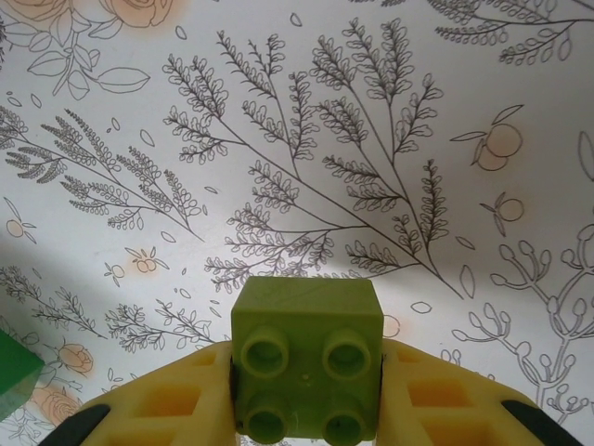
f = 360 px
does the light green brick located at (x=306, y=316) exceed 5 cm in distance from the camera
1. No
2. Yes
2
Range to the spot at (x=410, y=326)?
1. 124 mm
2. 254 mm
1
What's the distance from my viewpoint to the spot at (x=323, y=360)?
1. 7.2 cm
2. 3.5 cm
1
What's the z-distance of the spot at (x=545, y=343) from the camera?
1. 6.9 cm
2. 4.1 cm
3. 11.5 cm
3
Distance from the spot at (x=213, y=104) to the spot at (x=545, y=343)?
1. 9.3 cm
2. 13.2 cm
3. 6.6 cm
2
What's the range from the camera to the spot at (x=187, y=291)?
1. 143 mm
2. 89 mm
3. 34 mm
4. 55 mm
1
